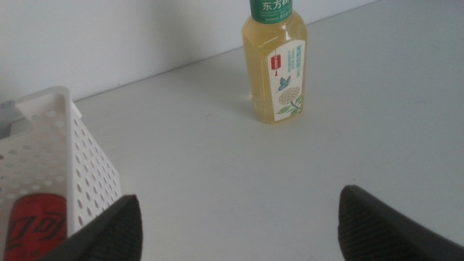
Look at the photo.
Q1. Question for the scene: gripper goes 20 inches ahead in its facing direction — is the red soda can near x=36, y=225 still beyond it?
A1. No.

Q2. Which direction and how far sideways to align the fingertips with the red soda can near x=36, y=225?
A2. About 7.8 inches left.

